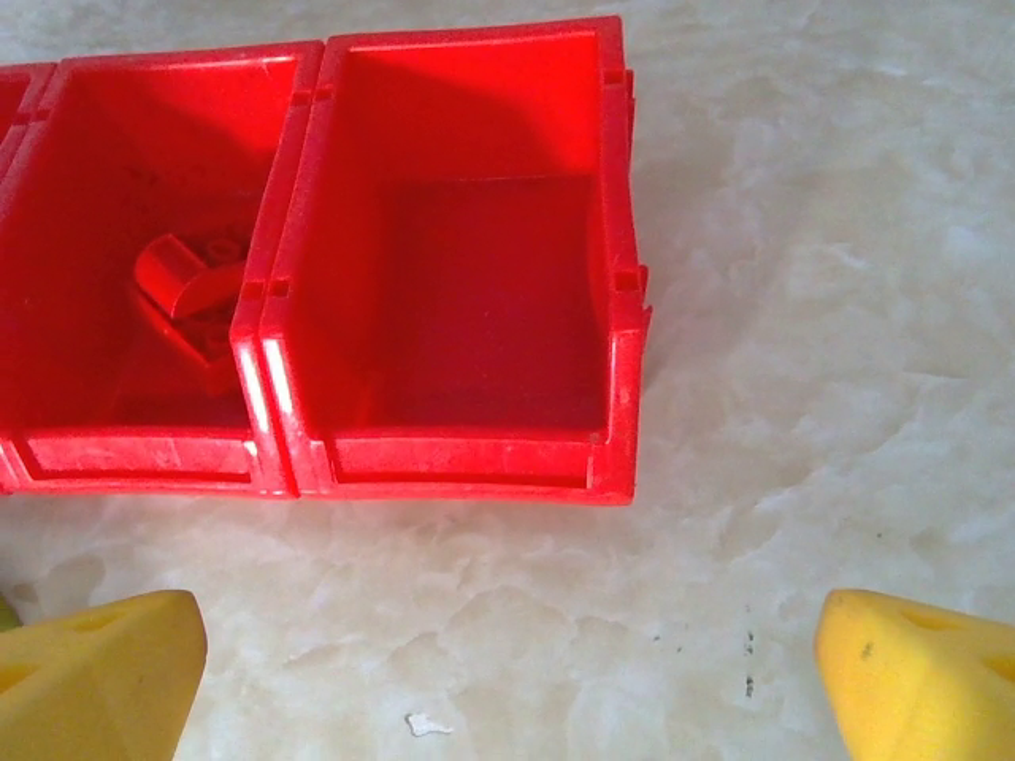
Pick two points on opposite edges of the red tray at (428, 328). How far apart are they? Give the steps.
Real size: about 17.9 cm
Opposite edges: (324, 46), (324, 495)
Apparent size = 495 - 46 = 449 px
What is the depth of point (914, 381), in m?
0.249
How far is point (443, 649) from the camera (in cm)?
22.8
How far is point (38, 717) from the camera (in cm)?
6.3
